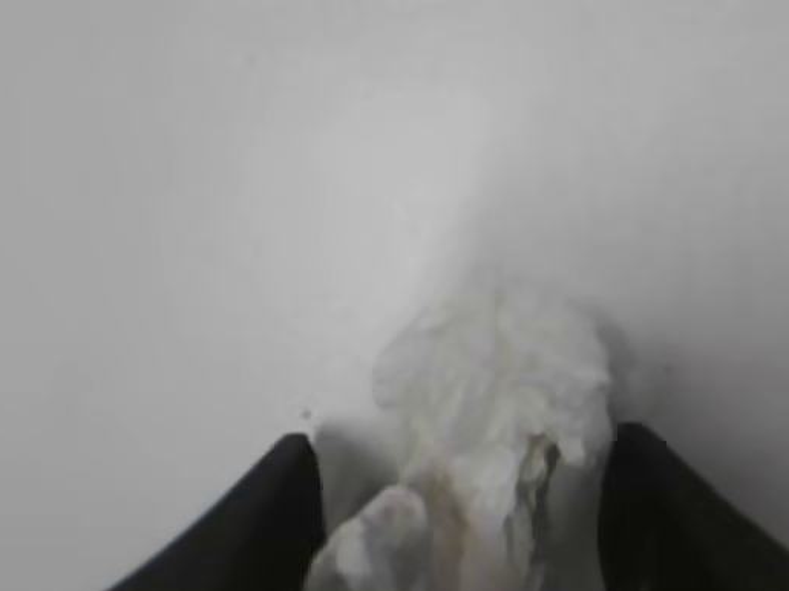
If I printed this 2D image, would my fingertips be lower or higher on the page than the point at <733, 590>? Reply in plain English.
In the 2D image, the fingertips appear higher than the point at <733, 590>.
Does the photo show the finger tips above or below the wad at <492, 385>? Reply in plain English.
The finger tips appear below the wad at <492, 385> in the photo.
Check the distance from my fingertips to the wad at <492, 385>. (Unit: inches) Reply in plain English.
Close to 0.9 inches.
